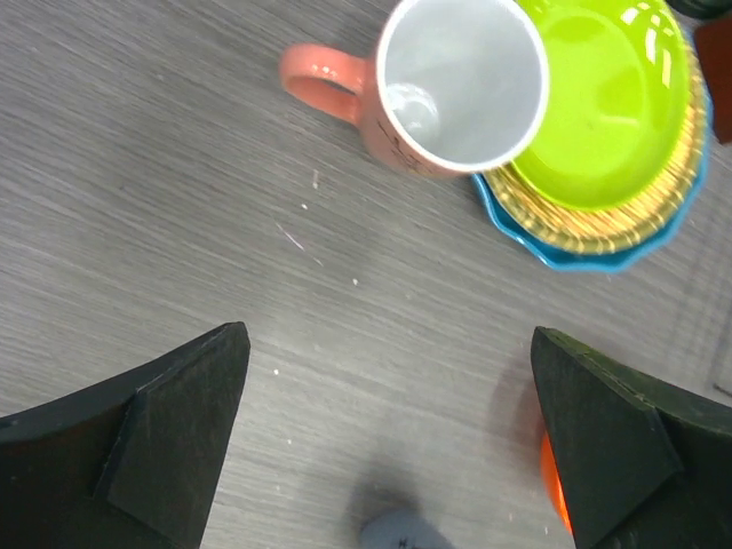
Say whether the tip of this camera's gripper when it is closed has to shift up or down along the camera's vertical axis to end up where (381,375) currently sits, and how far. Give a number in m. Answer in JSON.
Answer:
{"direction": "down", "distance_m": 0.047}

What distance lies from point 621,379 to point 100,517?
0.311 ft

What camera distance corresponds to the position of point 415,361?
325mm

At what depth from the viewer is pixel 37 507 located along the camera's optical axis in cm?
6.5

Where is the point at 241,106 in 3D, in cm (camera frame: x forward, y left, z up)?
(28.9, 7.1, 9.6)

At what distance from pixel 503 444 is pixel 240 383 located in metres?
0.26

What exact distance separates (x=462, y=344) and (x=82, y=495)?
11.04 inches

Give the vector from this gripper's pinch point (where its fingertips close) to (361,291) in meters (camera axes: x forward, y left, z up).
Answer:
(0.164, 0.008, 0.008)

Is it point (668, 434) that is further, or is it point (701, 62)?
point (701, 62)

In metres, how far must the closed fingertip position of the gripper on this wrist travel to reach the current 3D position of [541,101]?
0.14

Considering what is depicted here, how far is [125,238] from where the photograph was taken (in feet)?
0.92

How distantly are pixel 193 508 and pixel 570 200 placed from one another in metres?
0.27

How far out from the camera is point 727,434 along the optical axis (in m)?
0.06

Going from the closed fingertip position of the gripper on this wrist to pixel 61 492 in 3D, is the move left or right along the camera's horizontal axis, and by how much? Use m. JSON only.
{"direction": "left", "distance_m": 0.047}

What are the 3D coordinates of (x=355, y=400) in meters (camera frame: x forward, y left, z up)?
(0.318, 0.006, -0.081)

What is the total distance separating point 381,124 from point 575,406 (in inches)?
5.83

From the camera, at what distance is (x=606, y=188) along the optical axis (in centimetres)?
31.7

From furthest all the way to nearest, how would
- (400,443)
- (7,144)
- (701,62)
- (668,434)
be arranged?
(701,62) → (400,443) → (7,144) → (668,434)

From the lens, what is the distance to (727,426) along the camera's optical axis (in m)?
0.07

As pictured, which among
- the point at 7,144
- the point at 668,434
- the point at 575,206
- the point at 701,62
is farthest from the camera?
the point at 701,62

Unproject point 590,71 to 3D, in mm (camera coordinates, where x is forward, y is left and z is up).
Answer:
(312, -147, 133)

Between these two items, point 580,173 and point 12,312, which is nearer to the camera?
point 12,312

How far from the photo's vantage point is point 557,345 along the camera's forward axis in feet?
0.40

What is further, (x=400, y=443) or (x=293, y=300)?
(x=400, y=443)

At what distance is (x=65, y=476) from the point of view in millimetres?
70

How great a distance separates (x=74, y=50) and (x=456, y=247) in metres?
0.24

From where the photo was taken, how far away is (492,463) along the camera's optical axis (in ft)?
1.13
